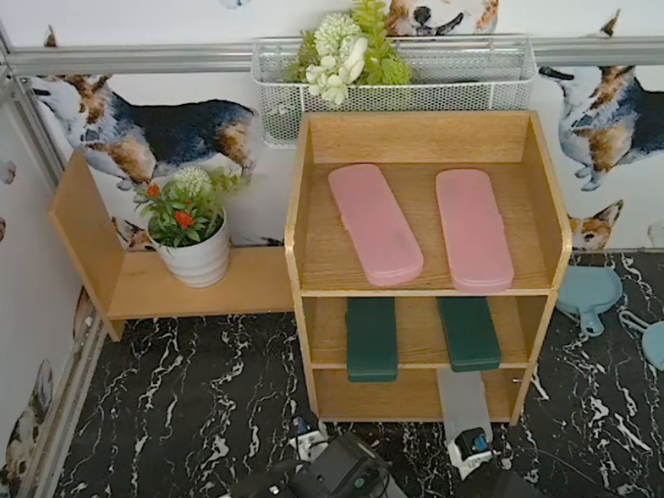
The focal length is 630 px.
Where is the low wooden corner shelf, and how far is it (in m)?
(128, 284), 1.117 m
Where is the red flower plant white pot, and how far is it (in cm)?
(188, 222), 99.5 cm
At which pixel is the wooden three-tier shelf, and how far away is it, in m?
(529, 203), 0.862 m
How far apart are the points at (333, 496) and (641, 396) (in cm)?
63.0
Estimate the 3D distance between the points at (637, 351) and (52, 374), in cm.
101.8
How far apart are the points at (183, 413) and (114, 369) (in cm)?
16.3
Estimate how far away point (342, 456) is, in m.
0.645
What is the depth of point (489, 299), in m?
0.935
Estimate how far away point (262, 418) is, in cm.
102.3
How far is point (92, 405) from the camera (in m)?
1.037
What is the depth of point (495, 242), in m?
0.789
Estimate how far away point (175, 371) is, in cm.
108.0
